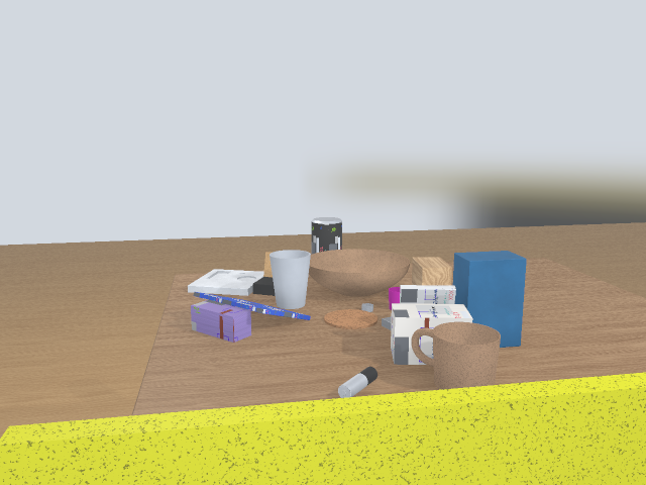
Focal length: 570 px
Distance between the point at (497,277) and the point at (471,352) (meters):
0.179
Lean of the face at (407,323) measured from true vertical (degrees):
0
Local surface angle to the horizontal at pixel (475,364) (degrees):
86
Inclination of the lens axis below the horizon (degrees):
11
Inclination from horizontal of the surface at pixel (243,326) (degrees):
90
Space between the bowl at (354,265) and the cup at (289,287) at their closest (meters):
0.016
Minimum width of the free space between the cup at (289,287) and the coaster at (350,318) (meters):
0.063
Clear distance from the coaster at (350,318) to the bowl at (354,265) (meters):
0.047
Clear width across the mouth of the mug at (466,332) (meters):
0.079
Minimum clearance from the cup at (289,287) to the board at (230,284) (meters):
0.074
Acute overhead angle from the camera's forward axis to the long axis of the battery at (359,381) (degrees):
34
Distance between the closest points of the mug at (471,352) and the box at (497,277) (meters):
0.073
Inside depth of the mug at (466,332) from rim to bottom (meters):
0.064
